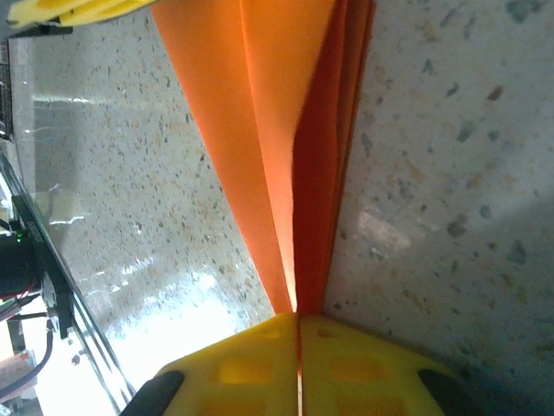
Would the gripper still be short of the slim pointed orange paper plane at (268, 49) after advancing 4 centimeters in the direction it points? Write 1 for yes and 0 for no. 0
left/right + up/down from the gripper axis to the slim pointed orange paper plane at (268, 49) 0.8 centimeters to the left; 6.7 centimeters up
